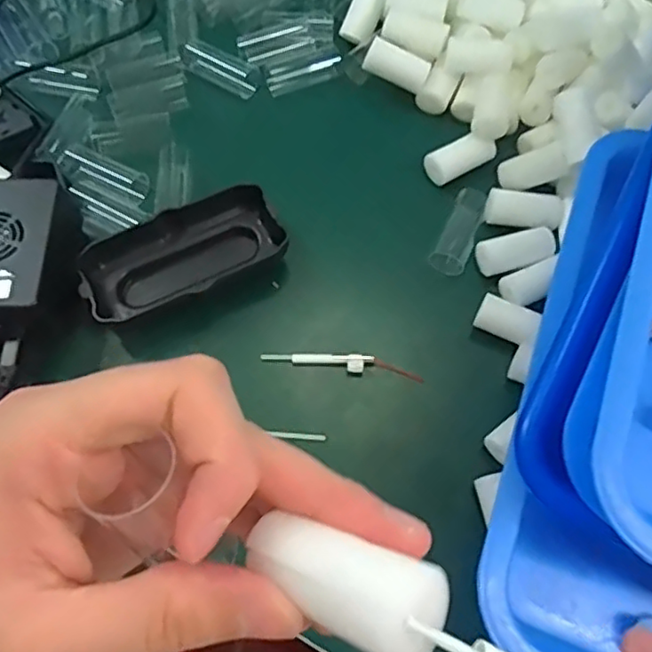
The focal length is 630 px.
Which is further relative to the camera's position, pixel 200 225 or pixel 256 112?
pixel 256 112

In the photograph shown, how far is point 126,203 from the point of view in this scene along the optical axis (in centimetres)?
38.3

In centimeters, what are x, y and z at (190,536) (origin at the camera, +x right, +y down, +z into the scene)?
(-2.8, 4.3, 12.8)

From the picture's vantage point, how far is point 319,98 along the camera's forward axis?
0.421m

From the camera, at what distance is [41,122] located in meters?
0.393

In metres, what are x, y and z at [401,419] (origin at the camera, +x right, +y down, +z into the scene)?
(0.041, 0.051, 0.340)

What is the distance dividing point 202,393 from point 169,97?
331 mm

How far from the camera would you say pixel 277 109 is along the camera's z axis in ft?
1.374

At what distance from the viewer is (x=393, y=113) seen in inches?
16.34

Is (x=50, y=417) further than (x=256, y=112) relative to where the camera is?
No

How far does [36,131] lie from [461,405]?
0.304 m

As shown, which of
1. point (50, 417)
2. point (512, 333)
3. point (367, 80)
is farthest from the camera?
point (367, 80)

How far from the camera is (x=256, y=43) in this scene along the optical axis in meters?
0.418

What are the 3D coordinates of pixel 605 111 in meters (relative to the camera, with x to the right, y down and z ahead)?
(0.161, -0.124, 0.362)

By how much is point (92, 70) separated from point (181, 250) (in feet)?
0.492

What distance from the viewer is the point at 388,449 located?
333 mm

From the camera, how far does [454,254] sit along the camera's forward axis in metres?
0.357

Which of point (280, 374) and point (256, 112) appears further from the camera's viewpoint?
point (256, 112)

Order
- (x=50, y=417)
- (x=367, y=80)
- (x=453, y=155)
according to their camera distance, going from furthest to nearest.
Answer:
1. (x=367, y=80)
2. (x=453, y=155)
3. (x=50, y=417)

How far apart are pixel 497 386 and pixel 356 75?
230 millimetres

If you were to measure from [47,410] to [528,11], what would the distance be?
1.317 ft

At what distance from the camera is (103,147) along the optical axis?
1.289ft

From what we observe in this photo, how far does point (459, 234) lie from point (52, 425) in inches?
10.93
